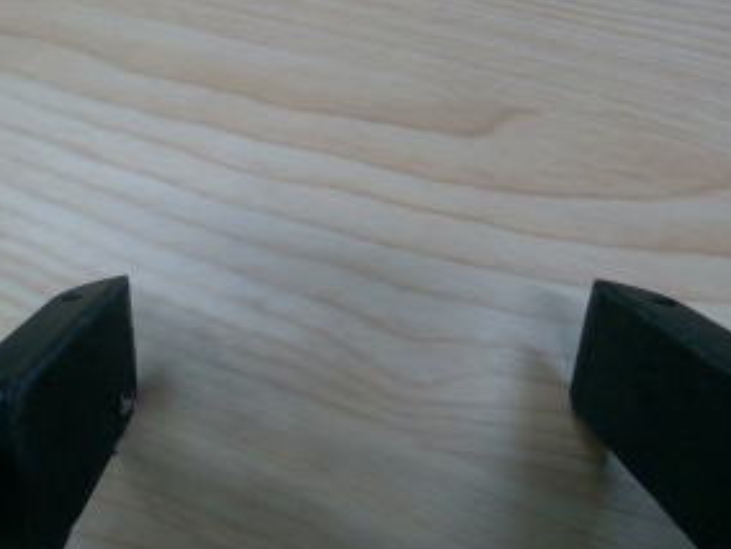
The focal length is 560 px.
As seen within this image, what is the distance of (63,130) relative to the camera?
0.414ft

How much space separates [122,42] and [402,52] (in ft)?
0.242

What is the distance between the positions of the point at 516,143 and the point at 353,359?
0.067 meters

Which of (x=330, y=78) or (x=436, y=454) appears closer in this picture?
(x=436, y=454)

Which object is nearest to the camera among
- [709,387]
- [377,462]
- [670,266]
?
[709,387]

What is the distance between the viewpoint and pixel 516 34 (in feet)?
0.509

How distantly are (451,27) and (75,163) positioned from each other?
0.103 m

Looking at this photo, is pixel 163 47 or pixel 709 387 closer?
pixel 709 387

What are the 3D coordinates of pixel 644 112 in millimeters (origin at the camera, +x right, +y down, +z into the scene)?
(67, -39, 146)

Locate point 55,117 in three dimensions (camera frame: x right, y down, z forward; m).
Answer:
(-0.075, -0.038, 0.128)

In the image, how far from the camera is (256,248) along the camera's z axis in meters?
0.116

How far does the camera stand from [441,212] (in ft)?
0.412

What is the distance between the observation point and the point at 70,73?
135 mm

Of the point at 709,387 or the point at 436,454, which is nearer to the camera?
the point at 709,387

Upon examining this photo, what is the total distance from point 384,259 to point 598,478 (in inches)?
2.20

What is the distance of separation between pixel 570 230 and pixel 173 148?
3.57 inches

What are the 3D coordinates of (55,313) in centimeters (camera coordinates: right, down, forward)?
(-4.3, 0.5, 7.3)

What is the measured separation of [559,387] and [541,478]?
1.7 cm

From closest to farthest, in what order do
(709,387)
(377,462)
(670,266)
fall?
(709,387) → (377,462) → (670,266)

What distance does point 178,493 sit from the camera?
9.2cm

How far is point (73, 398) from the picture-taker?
68 mm

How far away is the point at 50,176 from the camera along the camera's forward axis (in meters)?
0.120

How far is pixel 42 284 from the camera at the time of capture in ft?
0.352
